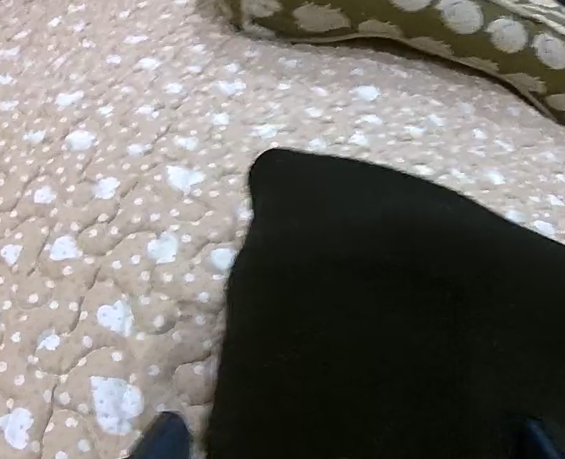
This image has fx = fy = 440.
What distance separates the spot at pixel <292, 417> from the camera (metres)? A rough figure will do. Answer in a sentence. Looking through the camera, the spot at pixel <292, 417> is about 0.10m away.
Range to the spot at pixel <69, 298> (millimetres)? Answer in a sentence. Seen from the camera, the spot at pixel <69, 298> lies at a depth of 133mm.
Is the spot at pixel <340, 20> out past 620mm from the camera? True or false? false
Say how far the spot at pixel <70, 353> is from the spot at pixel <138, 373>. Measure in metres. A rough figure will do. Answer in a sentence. The spot at pixel <70, 353> and the spot at pixel <138, 373> sit about 0.02m from each other.
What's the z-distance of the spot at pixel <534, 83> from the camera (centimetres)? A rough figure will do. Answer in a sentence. The spot at pixel <534, 83> appears at a camera distance of 35cm.
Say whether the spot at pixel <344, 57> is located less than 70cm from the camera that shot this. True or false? true
